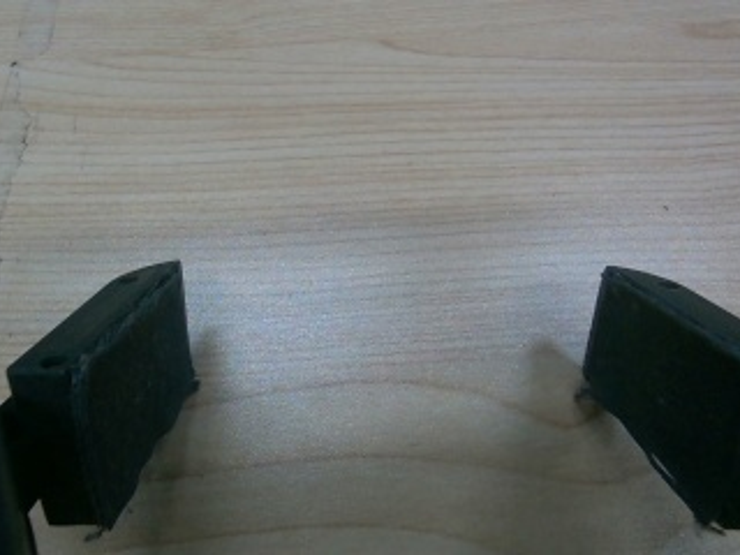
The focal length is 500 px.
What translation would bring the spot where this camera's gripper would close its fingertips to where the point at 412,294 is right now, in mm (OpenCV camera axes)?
(8, -3, 28)

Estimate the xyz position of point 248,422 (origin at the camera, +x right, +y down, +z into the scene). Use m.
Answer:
(-0.031, 0.036, 0.125)

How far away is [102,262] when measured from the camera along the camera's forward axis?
0.14 m

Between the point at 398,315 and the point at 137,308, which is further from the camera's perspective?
the point at 398,315

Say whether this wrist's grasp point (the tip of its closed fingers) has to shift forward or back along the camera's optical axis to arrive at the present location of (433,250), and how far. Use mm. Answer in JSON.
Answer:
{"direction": "forward", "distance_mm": 33}

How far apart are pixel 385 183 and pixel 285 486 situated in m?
0.09

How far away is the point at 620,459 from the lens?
129 millimetres

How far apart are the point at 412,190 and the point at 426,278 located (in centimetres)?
2.9

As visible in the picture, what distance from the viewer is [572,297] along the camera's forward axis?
0.14 m

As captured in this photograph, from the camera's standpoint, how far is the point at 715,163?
0.552 ft

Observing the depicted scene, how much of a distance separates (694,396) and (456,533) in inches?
2.55

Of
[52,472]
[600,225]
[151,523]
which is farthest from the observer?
[600,225]

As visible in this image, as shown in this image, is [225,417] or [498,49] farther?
[498,49]

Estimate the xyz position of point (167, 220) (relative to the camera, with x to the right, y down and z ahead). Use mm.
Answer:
(-59, -17, 144)

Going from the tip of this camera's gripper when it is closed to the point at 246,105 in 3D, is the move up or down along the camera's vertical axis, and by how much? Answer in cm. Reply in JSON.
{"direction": "up", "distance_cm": 6.4}

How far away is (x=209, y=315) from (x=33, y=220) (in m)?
0.06

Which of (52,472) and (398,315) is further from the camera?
(398,315)

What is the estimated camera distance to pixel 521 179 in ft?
0.53

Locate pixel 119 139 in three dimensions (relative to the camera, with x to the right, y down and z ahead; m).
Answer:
(-0.079, -0.044, 0.154)

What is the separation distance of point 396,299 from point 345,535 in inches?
2.39

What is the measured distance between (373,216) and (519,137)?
0.06 metres

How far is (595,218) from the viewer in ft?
0.51

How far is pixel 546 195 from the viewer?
15.8 centimetres

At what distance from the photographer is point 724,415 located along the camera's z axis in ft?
0.25

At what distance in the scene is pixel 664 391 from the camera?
0.09 meters

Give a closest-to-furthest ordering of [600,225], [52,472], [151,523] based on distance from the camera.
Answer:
[52,472]
[151,523]
[600,225]

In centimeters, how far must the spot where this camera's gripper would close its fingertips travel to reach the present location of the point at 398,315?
2.5
